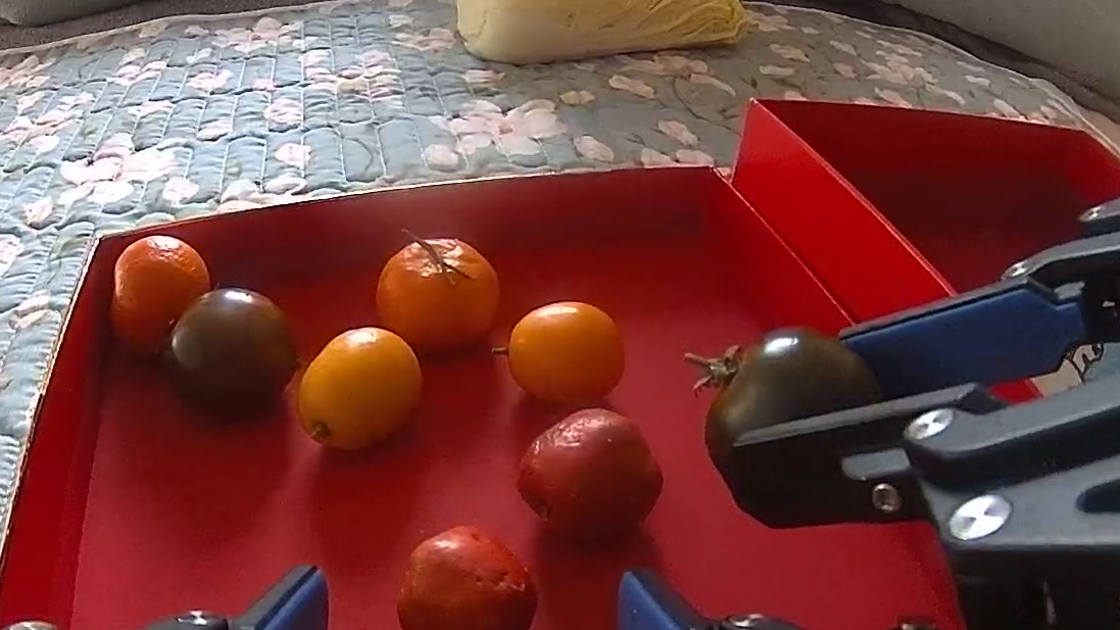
In the picture, is moving to the dark tomato located at (232, 359) from the centre a move towards or away from the right edge? away from
Is the left half of the image free of the dark tomato located at (232, 359)? no
In a Cartesian frame with y pointing up over the image, would subtracting the y of the small red fruit located at (589, 475) from the y of the dark tomato located at (232, 359) give a negative or positive number? positive
